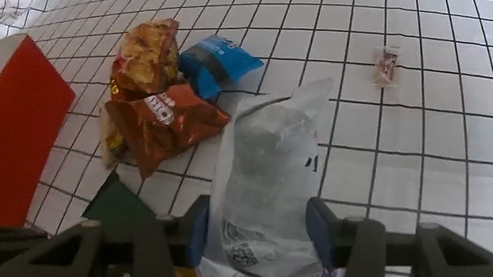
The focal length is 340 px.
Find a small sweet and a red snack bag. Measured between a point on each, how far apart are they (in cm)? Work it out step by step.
Small sweet: pixel (213, 62), depth ≈ 30.4 cm
Red snack bag: pixel (158, 126), depth ≈ 25.6 cm
Difference in the image plane ≈ 6.9 cm
Depth difference = 30.4 − 25.6 = 4.8 cm
Straight-line distance = √(difference in the image plane² + depth difference²) = √(6.9² + 4.8²) = 8.4 cm
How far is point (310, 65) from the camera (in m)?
0.32
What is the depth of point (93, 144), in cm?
32.6
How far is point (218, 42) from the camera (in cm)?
31.8
